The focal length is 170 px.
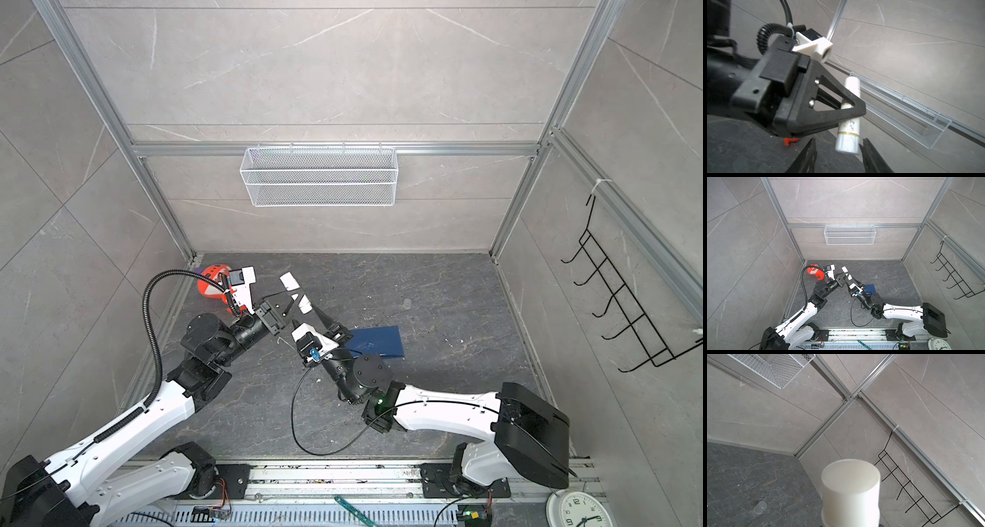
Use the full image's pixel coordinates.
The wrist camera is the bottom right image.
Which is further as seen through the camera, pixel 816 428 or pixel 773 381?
pixel 816 428

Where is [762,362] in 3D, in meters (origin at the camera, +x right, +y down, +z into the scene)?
(-0.228, -0.200, 0.463)

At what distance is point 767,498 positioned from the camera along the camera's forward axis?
552 millimetres

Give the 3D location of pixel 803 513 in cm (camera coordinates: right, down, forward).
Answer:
(-16.1, 26.2, 63.6)

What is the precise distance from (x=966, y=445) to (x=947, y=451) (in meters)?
0.072

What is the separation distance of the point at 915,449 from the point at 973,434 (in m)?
0.226

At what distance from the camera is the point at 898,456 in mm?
746

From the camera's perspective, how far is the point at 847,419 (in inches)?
34.96

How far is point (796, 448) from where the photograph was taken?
91.3 centimetres

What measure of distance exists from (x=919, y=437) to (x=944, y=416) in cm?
13.3

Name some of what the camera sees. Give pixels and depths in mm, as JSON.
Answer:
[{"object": "glue stick", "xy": [850, 507], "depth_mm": 55}]

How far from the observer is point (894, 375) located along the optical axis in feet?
2.728

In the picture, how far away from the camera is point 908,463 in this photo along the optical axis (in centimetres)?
72.4

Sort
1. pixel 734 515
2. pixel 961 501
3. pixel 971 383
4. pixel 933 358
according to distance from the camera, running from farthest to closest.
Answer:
pixel 933 358
pixel 971 383
pixel 961 501
pixel 734 515

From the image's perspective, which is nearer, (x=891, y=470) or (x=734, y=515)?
(x=734, y=515)

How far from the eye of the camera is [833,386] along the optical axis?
2.509ft

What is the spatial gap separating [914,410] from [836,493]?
0.788 metres

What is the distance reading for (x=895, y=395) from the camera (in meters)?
0.810
